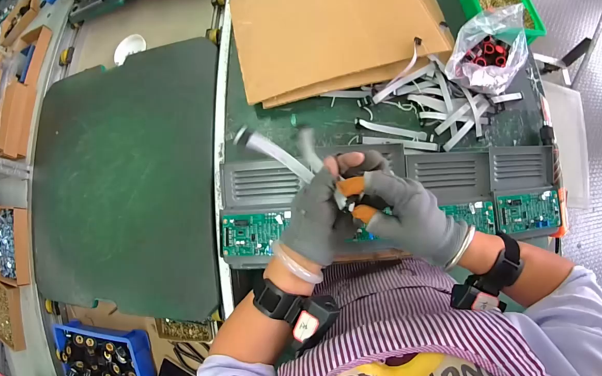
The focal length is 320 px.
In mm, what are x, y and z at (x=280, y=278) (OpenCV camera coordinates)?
(-23, 97, 331)

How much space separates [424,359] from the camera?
0.234 m

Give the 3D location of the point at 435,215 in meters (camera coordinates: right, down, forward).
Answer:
(0.133, 0.028, 0.295)

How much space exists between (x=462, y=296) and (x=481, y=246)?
0.061 m

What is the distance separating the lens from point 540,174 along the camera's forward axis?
47.1cm

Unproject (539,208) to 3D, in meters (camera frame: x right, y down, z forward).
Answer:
(0.418, 0.038, 0.443)

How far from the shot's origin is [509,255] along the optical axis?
28.4 cm

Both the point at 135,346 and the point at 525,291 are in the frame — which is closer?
the point at 525,291

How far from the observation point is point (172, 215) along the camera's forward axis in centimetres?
59.0

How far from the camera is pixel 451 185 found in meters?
0.493

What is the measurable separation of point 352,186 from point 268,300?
15.2cm

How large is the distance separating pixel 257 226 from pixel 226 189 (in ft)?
0.303

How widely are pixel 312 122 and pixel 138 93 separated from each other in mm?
420

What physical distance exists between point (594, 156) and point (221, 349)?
6.619 feet

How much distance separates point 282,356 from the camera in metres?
0.337

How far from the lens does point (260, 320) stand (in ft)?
1.082

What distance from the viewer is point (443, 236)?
0.288 meters

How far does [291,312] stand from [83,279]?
59.4cm

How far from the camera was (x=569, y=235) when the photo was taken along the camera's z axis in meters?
1.188

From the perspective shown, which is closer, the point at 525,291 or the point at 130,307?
the point at 525,291
